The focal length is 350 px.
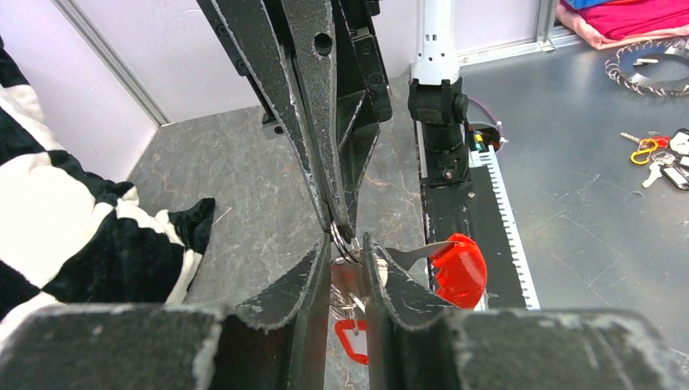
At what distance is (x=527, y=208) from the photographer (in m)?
0.52

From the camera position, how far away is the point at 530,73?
2.363 ft

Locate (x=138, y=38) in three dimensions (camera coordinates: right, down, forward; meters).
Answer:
(-0.514, -0.383, 0.846)

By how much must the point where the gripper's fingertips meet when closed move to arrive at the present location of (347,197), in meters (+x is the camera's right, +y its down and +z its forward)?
(0.001, -0.018, 0.004)

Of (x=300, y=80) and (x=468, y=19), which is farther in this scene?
(x=468, y=19)

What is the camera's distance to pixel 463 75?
2.538 feet

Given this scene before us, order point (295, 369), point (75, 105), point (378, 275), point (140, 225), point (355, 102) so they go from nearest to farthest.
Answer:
point (295, 369), point (378, 275), point (355, 102), point (140, 225), point (75, 105)

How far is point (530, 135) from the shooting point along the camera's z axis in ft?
2.01

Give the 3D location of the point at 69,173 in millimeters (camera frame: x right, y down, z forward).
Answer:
(-421, -34, 521)

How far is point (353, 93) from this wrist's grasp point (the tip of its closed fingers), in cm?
8.1

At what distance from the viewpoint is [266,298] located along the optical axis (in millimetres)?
82

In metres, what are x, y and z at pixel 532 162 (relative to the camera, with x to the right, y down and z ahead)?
(0.301, -0.056, 0.575)

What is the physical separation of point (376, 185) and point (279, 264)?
0.22 meters

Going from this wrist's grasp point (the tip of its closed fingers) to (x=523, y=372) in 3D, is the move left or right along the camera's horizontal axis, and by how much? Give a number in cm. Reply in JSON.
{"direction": "right", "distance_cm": 1.7}

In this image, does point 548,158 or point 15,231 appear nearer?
point 15,231

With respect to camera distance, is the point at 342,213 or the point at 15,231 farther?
the point at 15,231

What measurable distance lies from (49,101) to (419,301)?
0.94 meters

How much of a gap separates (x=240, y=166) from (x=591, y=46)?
30.85 inches

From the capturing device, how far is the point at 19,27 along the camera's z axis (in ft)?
2.28

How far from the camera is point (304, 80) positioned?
146 mm

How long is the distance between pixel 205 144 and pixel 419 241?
60.2 centimetres

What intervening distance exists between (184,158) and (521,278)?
2.522 ft

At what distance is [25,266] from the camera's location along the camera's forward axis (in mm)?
424

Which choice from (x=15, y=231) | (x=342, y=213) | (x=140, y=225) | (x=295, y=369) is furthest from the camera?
(x=140, y=225)

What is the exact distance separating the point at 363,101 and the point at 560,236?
42.5 centimetres

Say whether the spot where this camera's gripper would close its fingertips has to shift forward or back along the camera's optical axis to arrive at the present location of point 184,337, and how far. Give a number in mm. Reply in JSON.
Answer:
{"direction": "back", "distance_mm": 118}

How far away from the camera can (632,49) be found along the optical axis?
672 millimetres
